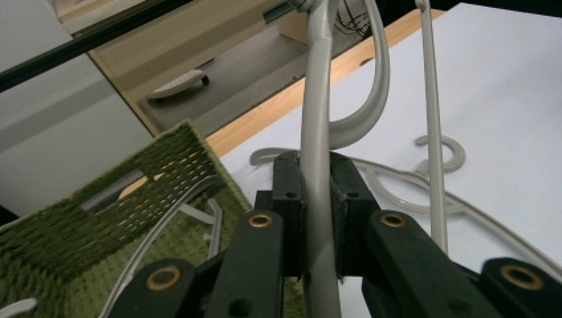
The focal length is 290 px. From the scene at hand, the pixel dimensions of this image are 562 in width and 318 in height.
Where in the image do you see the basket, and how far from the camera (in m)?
(80, 232), 0.355 m

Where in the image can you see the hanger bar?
[318, 100]

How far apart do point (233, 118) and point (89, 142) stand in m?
0.673

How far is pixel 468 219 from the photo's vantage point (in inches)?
11.93

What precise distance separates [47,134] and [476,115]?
1.412 metres

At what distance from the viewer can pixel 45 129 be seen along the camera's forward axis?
1.125 meters

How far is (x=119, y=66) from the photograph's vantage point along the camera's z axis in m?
1.208

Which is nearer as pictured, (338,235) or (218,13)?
(338,235)

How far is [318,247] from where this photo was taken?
8.4 centimetres

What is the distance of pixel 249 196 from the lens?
0.399m

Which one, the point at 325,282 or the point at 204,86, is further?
the point at 204,86

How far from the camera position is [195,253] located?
354 mm

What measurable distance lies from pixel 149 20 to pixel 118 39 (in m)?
0.332

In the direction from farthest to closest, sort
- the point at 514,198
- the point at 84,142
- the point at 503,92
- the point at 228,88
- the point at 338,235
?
the point at 228,88
the point at 84,142
the point at 503,92
the point at 514,198
the point at 338,235

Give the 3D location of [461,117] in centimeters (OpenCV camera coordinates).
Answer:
(25.5, -5.8, 39.9)

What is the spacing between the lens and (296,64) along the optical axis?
5.780 feet

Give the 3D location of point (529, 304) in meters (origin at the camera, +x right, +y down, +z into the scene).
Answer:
(0.043, 0.025, 0.050)

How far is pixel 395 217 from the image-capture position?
7.4cm

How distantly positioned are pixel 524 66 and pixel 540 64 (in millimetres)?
20
